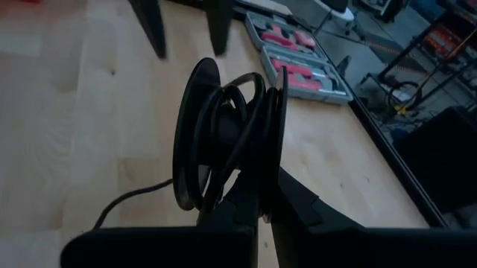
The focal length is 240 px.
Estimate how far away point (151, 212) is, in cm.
23.4
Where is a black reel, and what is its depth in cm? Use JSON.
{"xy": [229, 135], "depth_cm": 10.4}
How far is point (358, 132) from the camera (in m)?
0.49
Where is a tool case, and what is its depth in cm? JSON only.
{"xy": [270, 32], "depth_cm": 55.3}
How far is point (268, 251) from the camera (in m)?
0.26
